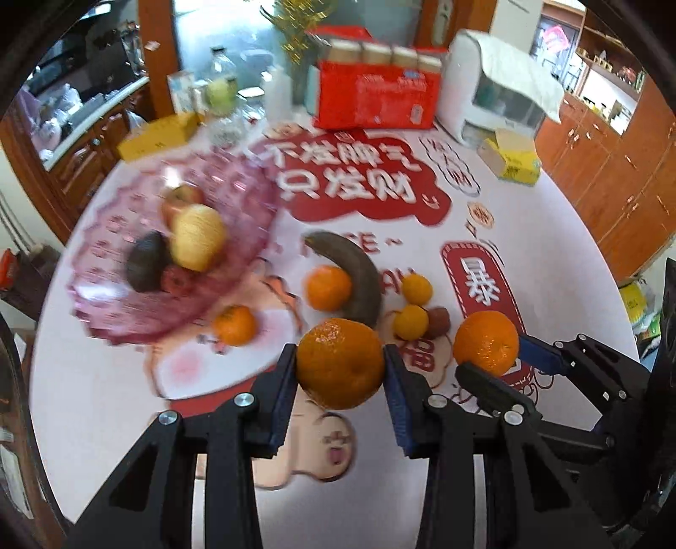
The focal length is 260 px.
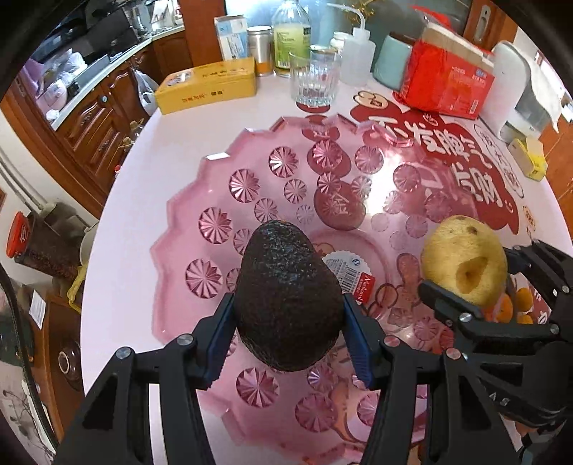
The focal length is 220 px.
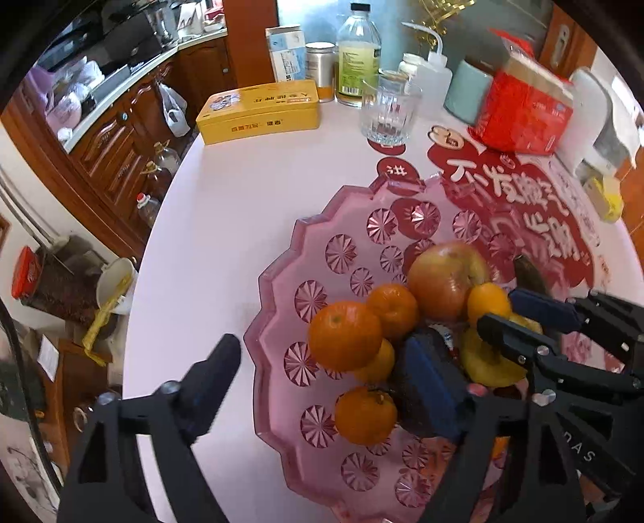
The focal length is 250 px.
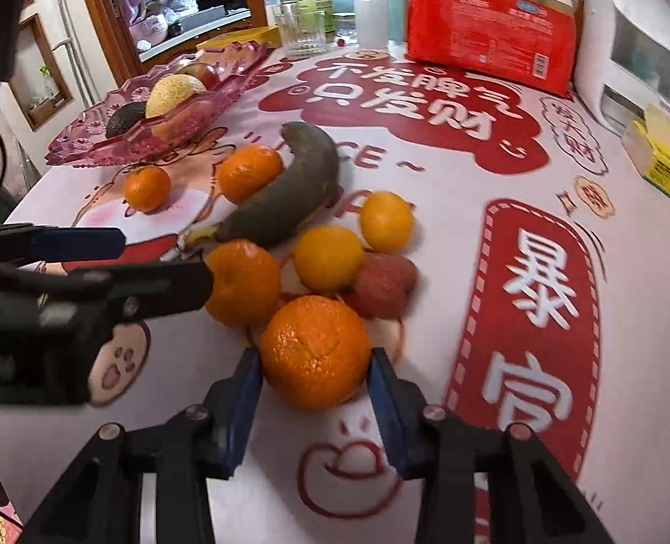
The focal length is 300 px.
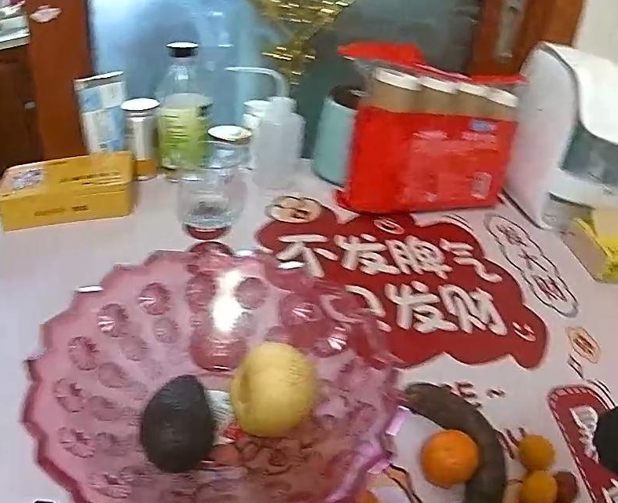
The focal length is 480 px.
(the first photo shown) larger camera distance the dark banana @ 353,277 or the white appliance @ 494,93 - the white appliance
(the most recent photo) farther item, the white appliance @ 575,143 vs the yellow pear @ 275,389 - the white appliance
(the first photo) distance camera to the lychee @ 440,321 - 9.5 inches
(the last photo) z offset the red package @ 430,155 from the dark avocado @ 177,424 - 13.3 inches
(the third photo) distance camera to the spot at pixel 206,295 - 8.5 inches
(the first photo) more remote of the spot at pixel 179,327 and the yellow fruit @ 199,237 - the yellow fruit @ 199,237
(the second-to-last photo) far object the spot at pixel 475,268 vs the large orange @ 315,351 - the spot at pixel 475,268
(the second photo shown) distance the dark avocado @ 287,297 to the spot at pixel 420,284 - 3.9 inches
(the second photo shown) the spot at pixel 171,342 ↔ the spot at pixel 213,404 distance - 2.3 inches
